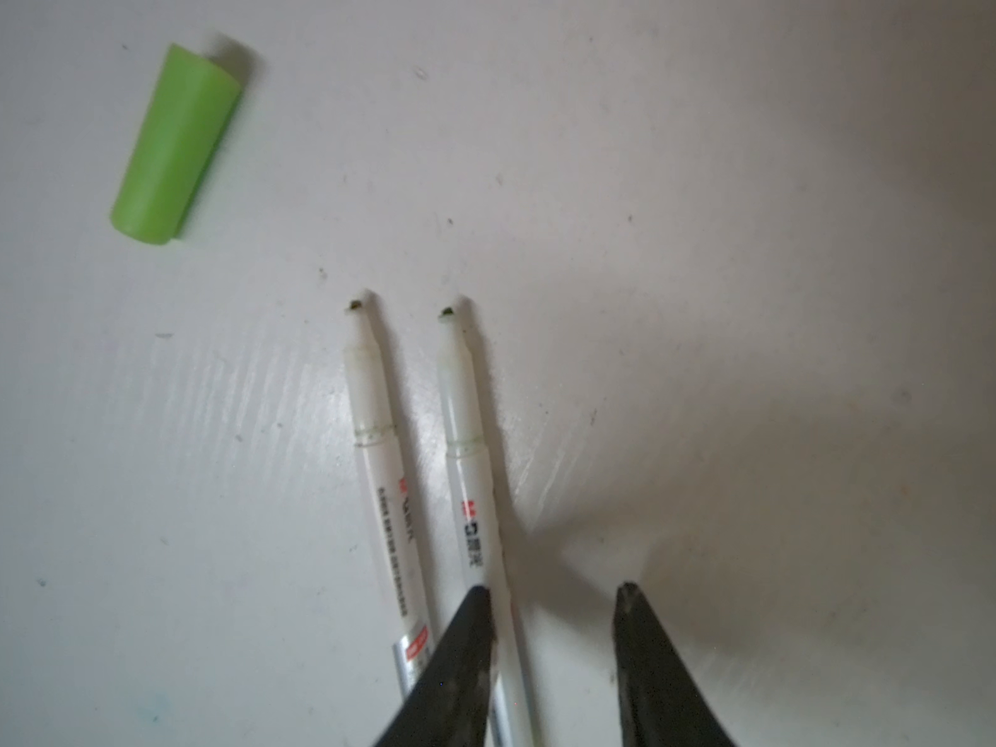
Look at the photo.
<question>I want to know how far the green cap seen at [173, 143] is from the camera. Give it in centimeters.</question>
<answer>The camera is separated from the green cap seen at [173, 143] by 9.2 centimeters.</answer>
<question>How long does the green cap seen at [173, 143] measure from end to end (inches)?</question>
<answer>In real life, the green cap seen at [173, 143] is about 1.6 inches long.</answer>
